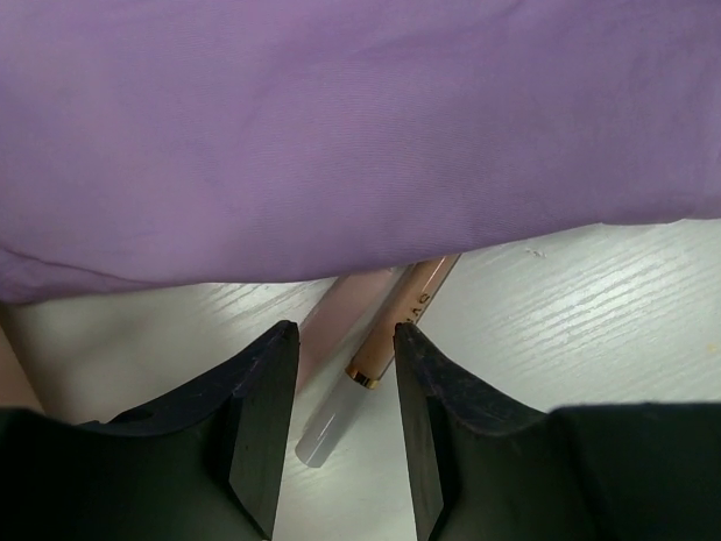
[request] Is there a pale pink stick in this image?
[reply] yes
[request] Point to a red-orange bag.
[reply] no red-orange bag in this image
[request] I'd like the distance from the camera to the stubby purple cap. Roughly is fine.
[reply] no stubby purple cap in view
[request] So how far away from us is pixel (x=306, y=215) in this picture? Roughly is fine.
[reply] 145 millimeters
